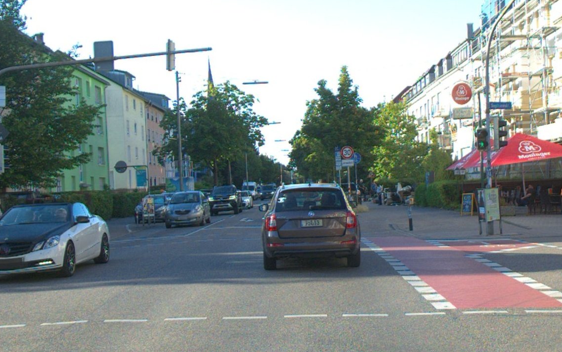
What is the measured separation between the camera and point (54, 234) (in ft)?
48.6

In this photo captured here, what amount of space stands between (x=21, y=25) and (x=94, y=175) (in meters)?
42.0

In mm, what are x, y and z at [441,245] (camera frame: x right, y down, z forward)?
(3739, 1531, 18280)

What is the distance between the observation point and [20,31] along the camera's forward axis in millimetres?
33257

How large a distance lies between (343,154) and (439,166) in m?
6.27

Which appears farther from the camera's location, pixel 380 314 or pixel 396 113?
pixel 396 113

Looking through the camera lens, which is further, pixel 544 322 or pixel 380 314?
pixel 380 314

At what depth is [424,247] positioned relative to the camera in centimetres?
1756

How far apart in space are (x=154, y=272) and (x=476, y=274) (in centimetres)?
577

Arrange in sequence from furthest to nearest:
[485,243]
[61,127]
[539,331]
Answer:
[61,127] > [485,243] > [539,331]

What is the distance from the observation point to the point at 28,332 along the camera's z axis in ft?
28.4

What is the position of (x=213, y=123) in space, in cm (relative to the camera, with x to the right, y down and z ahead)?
(-579, -431, 6890)

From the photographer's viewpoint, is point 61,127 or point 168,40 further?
point 61,127

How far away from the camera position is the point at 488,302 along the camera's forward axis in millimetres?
9596

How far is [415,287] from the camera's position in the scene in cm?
1110

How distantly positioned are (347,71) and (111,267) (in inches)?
1175

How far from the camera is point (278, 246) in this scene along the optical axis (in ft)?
42.4

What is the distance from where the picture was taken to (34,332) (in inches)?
338

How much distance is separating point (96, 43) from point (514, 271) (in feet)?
54.6

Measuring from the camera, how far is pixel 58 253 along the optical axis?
14.6 metres

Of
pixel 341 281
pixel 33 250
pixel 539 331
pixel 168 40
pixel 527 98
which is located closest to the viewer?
pixel 539 331

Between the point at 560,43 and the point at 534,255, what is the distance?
3078 cm

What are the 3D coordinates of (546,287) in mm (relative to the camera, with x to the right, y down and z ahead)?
(3609, 1440, 10615)
